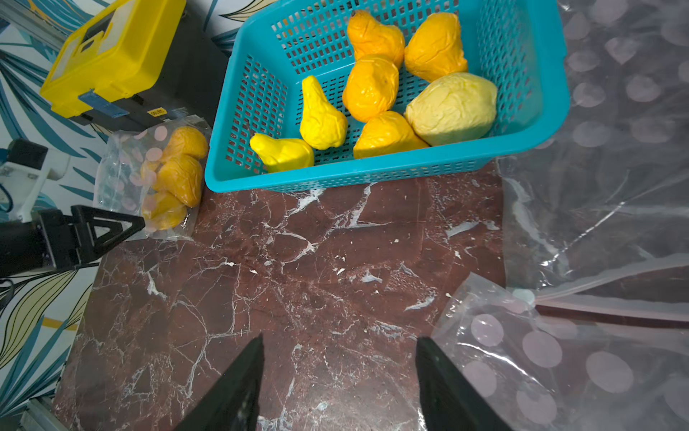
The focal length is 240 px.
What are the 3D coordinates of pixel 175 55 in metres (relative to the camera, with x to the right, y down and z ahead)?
(-0.273, -0.245, 0.405)

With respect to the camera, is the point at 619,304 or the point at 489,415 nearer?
the point at 489,415

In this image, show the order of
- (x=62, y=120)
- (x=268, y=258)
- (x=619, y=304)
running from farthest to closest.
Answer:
(x=62, y=120) → (x=268, y=258) → (x=619, y=304)

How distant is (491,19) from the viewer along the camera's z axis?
25.8 centimetres

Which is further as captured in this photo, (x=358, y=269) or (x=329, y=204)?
(x=329, y=204)

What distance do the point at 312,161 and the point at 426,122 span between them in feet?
0.514

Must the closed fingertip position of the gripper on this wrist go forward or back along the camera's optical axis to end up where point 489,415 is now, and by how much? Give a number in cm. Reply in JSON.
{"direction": "back", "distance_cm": 3.5}

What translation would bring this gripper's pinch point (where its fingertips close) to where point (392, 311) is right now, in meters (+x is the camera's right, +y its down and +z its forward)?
(0.059, 0.052, 0.173)

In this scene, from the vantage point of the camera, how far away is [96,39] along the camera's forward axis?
42.2 centimetres

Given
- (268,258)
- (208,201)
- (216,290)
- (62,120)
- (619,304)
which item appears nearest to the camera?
(619,304)

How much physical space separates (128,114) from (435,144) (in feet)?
1.913

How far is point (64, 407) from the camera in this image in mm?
471

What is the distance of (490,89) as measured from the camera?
0.742ft

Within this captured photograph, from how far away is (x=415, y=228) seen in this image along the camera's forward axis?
282 mm

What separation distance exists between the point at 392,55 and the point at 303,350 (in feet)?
1.185

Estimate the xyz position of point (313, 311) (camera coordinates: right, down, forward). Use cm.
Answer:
(-3.2, 11.8, 30.8)

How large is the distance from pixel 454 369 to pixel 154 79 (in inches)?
19.81

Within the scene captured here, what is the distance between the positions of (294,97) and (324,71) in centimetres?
6.5

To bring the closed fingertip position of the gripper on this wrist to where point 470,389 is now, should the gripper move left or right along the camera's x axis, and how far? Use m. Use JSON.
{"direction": "right", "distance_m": 0.036}

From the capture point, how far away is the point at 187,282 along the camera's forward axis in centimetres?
42.0

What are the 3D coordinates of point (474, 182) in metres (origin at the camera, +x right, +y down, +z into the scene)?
(0.151, -0.031, 0.269)

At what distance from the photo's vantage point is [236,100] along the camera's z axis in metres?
0.339

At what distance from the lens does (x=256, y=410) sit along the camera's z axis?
0.291ft

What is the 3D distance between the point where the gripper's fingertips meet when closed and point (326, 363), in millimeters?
220

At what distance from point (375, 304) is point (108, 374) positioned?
0.523 m

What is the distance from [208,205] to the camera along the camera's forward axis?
45.4 centimetres

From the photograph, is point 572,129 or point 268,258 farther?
point 268,258
